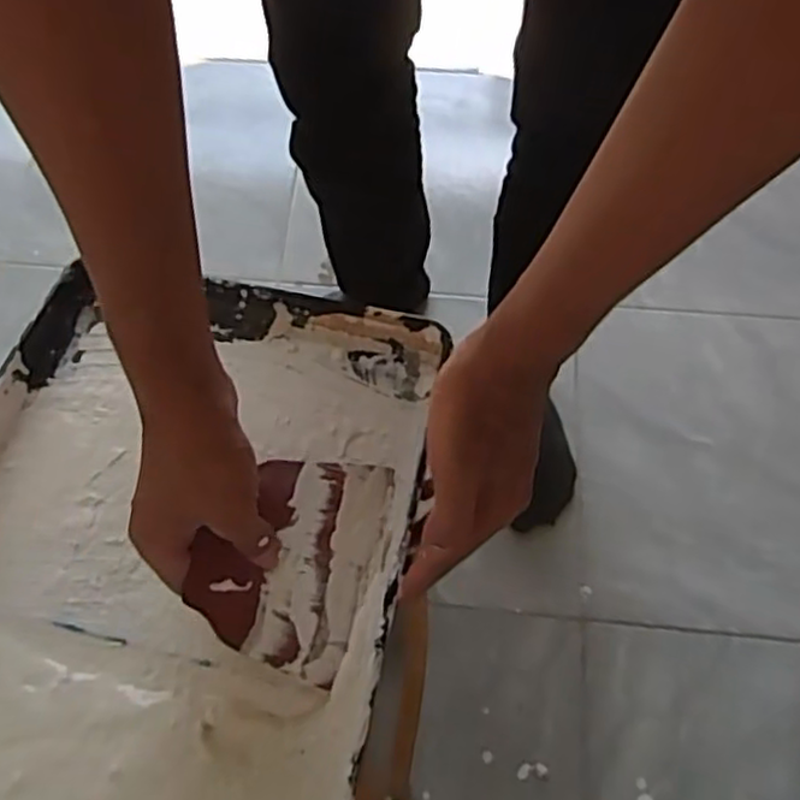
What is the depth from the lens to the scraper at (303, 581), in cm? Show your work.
Opposite edges: (358, 463), (276, 672)
True span across the view: about 12.6 cm
Span in the image = sqrt((358 - 276)^2 + (672 - 463)^2) = 225 px
Focal length: about 800 px
Distance from the camera = focal length * true span / span in the image = 800 * 12.6 / 225 = 44.8 cm
